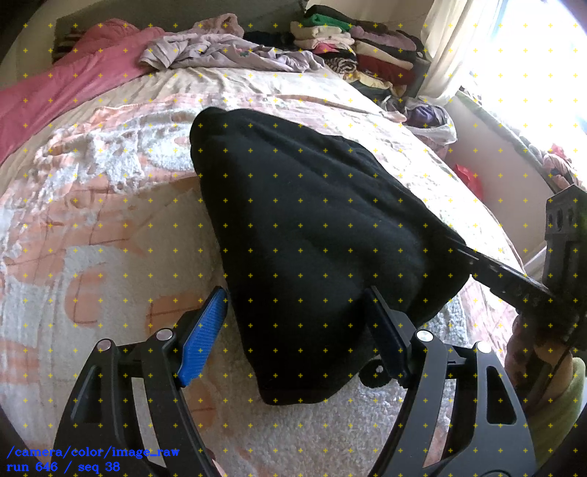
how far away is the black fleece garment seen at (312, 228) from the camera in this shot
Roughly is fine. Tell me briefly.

Its depth is about 13 centimetres.

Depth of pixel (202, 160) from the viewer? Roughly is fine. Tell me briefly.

Close to 16 centimetres.

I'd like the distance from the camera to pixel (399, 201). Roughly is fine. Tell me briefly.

I'd estimate 17 centimetres.

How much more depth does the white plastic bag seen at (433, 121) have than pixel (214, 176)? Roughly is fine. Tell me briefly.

The gap is 95 centimetres.

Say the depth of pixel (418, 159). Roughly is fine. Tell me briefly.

41 centimetres.

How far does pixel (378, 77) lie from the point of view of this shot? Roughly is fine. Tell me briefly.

Somewhere near 125 centimetres.

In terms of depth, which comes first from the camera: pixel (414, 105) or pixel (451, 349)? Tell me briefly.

The nearer one is pixel (451, 349).

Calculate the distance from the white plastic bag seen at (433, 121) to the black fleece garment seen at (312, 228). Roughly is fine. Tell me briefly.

Around 148 centimetres.

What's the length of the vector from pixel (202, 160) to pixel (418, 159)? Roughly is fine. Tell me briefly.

approx 43 centimetres

